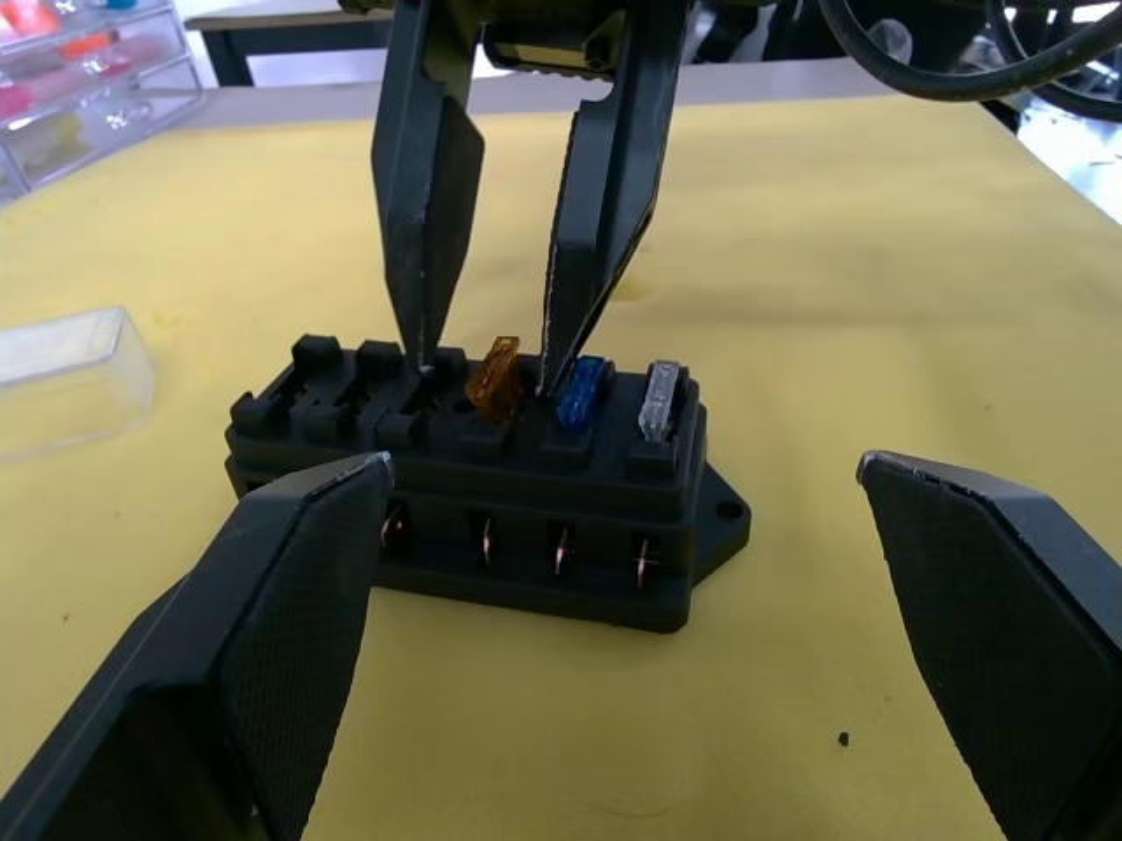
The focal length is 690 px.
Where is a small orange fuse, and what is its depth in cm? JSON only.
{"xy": [493, 386], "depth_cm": 12.8}
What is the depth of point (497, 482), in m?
0.124
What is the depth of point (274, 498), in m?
0.076
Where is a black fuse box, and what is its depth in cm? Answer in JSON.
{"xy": [598, 524], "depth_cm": 12.2}
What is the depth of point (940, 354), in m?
0.189
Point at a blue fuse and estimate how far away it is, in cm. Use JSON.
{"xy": [579, 407], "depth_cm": 12.6}
